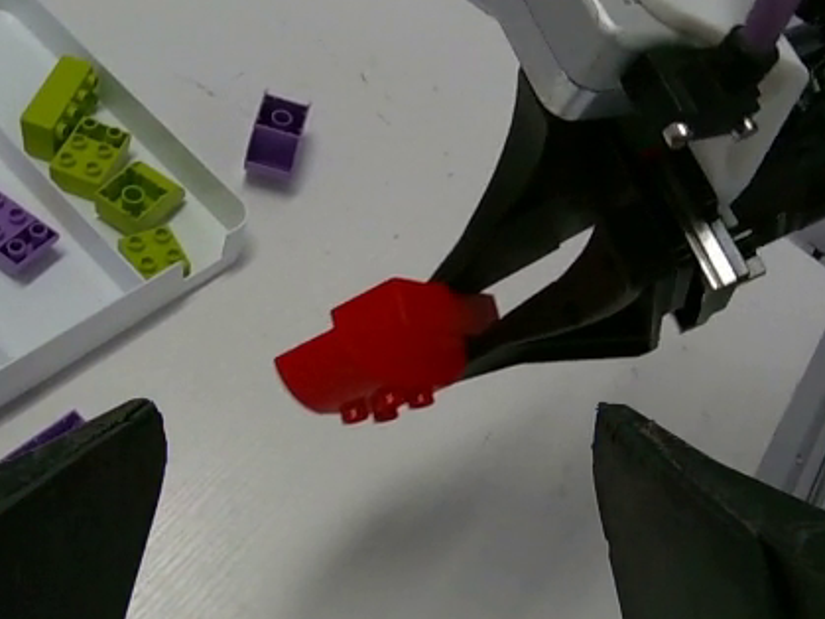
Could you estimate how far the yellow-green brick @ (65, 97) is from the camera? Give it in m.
approximately 0.476 m
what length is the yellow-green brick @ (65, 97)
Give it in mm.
approximately 69 mm
